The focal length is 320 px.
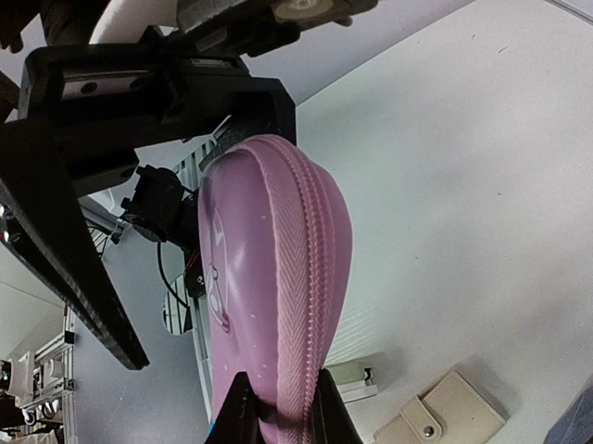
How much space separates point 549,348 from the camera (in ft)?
0.673

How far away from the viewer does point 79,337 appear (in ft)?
1.971

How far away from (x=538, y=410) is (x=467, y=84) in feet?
1.331

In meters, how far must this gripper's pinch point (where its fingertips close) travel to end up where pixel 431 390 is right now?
0.217

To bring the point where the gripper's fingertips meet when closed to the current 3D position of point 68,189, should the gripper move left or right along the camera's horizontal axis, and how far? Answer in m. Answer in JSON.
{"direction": "left", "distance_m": 0.059}

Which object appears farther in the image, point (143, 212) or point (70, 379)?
point (70, 379)

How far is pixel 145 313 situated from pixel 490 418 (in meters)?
0.516

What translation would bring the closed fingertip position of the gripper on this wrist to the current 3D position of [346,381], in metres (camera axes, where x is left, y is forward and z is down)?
(-0.051, 0.178, 0.098)

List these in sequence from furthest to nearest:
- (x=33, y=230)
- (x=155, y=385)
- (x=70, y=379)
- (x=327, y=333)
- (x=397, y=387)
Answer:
(x=70, y=379)
(x=155, y=385)
(x=397, y=387)
(x=327, y=333)
(x=33, y=230)

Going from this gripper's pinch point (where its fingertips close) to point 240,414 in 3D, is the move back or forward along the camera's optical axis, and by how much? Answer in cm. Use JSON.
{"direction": "back", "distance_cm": 2.8}

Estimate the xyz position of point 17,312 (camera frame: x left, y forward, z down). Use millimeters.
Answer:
(1531, 1289, 503)

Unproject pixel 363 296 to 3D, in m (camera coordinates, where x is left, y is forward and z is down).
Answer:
(-0.079, 0.331, 0.079)

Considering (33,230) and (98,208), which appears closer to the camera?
(33,230)

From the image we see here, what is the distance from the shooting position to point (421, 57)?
0.440 metres

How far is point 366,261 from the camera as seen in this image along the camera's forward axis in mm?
348

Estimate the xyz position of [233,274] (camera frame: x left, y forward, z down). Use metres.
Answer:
(0.016, 0.086, 0.014)

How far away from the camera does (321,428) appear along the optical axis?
6.6 cm

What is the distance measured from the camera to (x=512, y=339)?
229mm

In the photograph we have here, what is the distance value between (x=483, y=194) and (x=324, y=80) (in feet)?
1.181

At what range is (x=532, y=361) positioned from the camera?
0.210m

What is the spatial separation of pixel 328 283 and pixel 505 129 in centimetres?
36.7

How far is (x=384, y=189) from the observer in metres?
0.377

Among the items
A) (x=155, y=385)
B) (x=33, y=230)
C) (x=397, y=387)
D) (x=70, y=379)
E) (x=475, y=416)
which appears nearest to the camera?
(x=33, y=230)

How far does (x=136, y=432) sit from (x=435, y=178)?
57.3 cm

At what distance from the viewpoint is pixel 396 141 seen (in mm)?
398

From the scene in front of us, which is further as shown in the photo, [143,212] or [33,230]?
[143,212]

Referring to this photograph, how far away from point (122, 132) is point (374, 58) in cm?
50.8
